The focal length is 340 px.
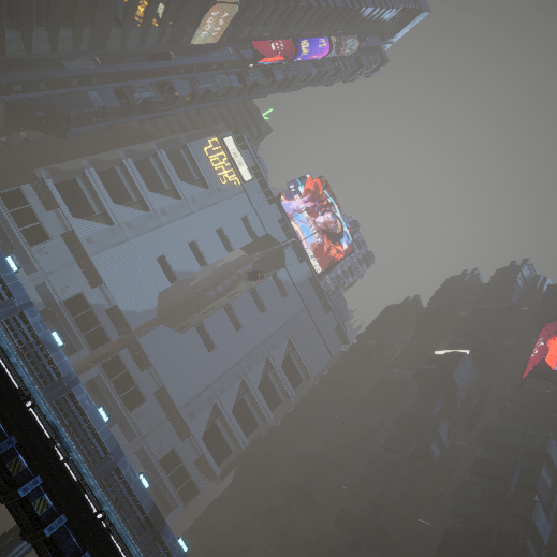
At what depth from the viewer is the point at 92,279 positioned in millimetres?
50159

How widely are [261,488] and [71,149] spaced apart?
68816mm

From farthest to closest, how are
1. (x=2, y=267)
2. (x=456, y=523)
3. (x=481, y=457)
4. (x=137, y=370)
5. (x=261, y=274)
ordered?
(x=261, y=274)
(x=137, y=370)
(x=481, y=457)
(x=456, y=523)
(x=2, y=267)

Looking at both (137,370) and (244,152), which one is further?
(244,152)

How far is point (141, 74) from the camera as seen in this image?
49790 millimetres

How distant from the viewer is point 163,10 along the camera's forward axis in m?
44.3

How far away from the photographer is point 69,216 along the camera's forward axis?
4701cm

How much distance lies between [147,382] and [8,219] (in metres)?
28.3

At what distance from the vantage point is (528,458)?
38713mm

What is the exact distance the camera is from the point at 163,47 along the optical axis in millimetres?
50724

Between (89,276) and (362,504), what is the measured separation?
156 feet

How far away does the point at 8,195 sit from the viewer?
43293 millimetres

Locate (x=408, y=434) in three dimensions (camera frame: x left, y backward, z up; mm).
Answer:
(-18217, -50176, -21801)

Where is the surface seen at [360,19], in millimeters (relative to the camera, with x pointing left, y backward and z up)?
(-18521, -75895, 59305)

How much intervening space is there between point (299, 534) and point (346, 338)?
121 ft

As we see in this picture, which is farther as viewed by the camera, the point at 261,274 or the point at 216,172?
the point at 216,172

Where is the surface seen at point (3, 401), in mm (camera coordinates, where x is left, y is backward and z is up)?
(7677, -9600, -3413)

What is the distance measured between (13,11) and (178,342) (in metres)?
44.3

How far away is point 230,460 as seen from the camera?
58163 mm

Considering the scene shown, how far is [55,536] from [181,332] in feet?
155

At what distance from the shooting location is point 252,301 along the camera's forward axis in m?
62.3

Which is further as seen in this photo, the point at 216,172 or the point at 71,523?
the point at 216,172

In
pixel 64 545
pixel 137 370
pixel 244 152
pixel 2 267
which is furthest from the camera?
pixel 244 152
